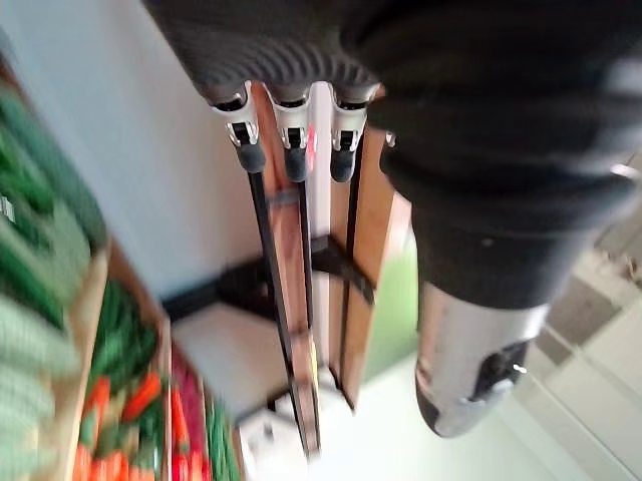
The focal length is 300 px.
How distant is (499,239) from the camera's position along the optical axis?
6.7cm

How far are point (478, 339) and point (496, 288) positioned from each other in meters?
0.02

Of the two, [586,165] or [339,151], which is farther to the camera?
[339,151]

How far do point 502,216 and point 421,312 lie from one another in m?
0.04

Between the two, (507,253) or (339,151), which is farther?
(339,151)

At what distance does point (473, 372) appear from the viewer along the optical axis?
93mm

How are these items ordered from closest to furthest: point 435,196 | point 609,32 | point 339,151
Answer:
point 609,32
point 435,196
point 339,151

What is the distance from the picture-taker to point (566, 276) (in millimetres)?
73

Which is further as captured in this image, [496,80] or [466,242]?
[466,242]

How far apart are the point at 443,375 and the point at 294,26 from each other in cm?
10.5

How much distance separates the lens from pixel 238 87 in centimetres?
9.5

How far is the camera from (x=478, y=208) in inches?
2.45

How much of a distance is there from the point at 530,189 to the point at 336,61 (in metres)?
0.05

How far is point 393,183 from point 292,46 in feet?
0.13

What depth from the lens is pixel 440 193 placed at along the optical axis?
2.60 inches

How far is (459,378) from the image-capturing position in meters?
0.10

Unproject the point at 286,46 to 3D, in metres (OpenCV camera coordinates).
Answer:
(-0.010, -0.047, 0.070)

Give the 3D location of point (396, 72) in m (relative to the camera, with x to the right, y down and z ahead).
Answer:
(0.013, -0.035, 0.060)

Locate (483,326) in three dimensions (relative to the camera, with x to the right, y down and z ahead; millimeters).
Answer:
(41, 21, 82)

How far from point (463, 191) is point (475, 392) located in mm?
70

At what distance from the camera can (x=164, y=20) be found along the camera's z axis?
0.227 feet

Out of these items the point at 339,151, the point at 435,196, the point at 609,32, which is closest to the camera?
the point at 609,32

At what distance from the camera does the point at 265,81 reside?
0.285 feet
